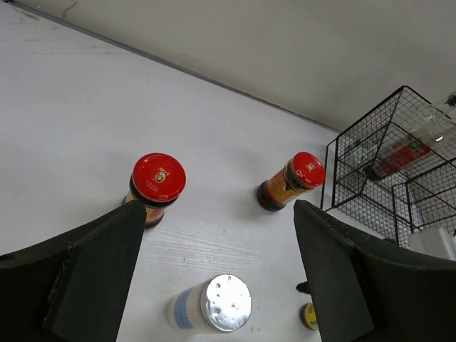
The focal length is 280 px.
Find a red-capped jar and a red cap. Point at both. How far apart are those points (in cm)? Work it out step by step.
Red-capped jar: pixel (157, 179), depth ≈ 33.7 cm
Red cap: pixel (309, 170), depth ≈ 46.7 cm
Difference across the image ≈ 22.1 cm
Depth difference = 46.7 - 33.7 = 13.0 cm
Total distance = sqrt(difference across the image^2 + depth difference^2) = sqrt(22.1^2 + 13.0^2) = 25.6 cm
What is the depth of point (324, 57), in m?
0.631
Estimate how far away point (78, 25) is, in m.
0.569
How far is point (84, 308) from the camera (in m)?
0.085
